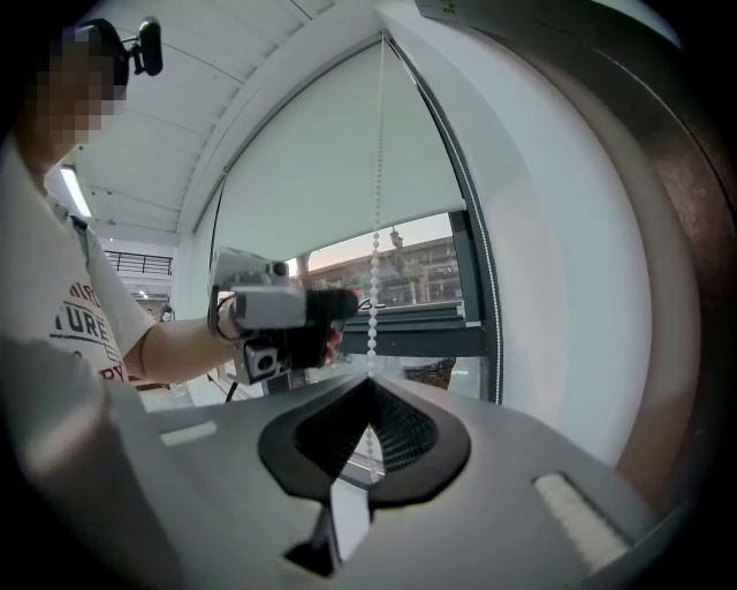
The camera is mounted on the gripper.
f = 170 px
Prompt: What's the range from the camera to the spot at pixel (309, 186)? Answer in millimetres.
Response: About 502 mm.

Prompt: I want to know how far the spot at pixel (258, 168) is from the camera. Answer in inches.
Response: It's 29.7 in away.

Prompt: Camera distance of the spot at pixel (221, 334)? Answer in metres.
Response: It's about 0.131 m away.

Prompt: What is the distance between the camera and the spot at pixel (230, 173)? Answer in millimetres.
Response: I'd say 1081 mm.

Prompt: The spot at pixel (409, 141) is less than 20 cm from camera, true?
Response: no

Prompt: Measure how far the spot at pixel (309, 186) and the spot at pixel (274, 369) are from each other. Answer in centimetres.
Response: The distance is about 55.6 cm.

